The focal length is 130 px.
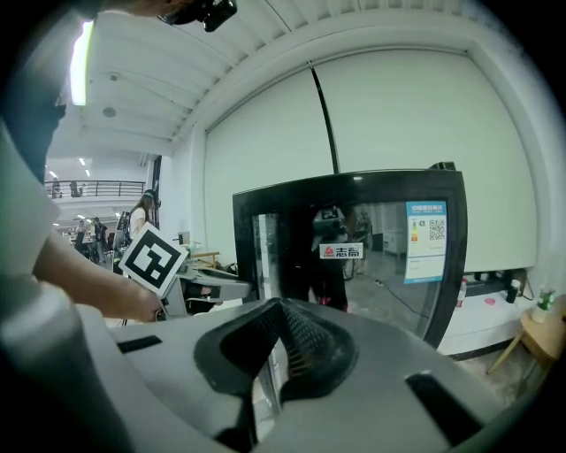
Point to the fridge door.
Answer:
[380,293]

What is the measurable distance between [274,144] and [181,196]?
1.63 meters

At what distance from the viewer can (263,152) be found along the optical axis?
1.14 meters

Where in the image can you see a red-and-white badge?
[342, 252]

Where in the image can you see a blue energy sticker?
[424, 229]

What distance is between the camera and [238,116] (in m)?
1.29

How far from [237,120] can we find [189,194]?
3.697 ft

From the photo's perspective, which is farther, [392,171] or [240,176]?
[240,176]

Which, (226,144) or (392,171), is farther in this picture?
(226,144)

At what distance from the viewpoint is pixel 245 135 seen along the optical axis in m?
1.25

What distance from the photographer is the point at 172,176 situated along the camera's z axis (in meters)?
1.97

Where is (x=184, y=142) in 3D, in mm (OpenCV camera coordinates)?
(-1642, -1440, 1691)

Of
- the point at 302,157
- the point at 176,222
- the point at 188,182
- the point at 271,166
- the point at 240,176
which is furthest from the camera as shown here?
the point at 176,222

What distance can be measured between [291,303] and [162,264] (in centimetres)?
14.8

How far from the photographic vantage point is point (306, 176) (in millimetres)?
961

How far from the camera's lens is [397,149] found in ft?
2.07

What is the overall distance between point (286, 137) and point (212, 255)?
1.25 m

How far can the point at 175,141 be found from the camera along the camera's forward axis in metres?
1.82

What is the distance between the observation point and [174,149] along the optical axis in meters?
1.95

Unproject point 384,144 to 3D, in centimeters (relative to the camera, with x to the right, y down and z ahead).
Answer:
(66.7, -56.1, 67.1)
